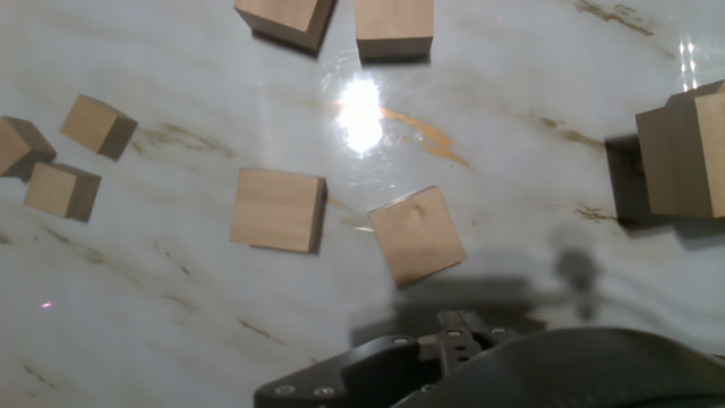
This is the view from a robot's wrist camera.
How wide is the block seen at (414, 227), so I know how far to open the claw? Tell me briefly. Something like 4.8 centimeters.
